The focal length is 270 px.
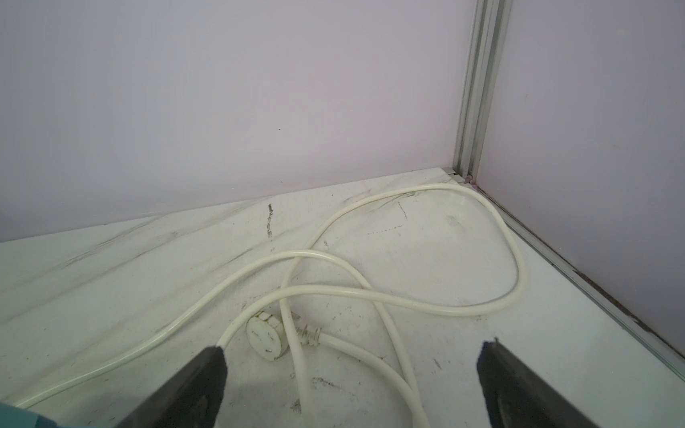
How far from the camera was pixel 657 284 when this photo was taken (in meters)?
0.241

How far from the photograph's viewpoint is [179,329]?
0.785ft

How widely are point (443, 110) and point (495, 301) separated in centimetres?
29.8

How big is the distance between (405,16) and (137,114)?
1.200ft

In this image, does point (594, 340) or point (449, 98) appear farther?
point (449, 98)

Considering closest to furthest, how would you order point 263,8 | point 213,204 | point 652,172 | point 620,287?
point 652,172, point 620,287, point 263,8, point 213,204

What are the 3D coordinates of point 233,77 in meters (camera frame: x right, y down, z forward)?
(-0.139, -0.164, 0.345)

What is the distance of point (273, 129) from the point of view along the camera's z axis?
15.22 inches

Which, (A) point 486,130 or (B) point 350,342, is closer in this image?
(B) point 350,342

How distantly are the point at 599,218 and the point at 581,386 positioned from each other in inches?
6.94

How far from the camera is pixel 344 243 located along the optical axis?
31.2 cm

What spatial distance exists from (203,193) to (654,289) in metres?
0.531

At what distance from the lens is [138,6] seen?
29.3cm

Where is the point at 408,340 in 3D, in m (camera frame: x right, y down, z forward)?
(0.053, 0.094, 0.219)

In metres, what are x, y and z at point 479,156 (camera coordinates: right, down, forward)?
(0.228, -0.090, 0.441)

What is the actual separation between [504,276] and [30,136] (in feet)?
1.842

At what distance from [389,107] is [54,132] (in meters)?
0.435

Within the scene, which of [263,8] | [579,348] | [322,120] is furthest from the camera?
[322,120]

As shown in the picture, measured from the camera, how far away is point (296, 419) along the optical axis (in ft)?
0.598

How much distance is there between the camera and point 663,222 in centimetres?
22.9

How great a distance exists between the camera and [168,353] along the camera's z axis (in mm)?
223

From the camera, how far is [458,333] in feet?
0.726

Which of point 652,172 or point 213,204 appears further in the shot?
point 213,204
